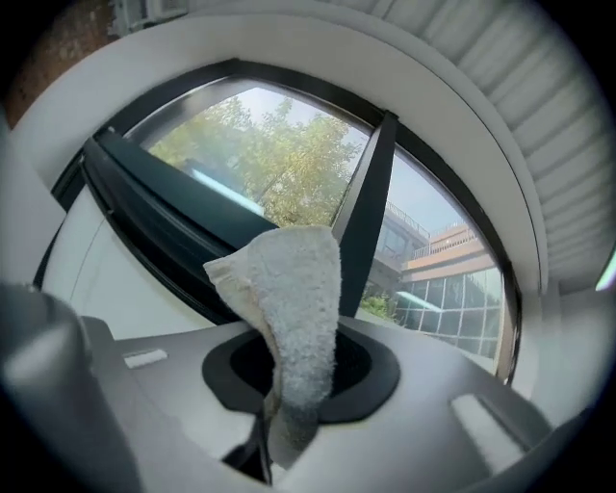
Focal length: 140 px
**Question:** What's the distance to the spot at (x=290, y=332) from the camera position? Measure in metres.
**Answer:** Estimated at 0.071 m.

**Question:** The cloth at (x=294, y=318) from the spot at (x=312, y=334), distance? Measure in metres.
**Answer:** About 0.014 m, straight-line.

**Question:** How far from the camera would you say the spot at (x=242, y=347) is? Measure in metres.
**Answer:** Estimated at 0.060 m.

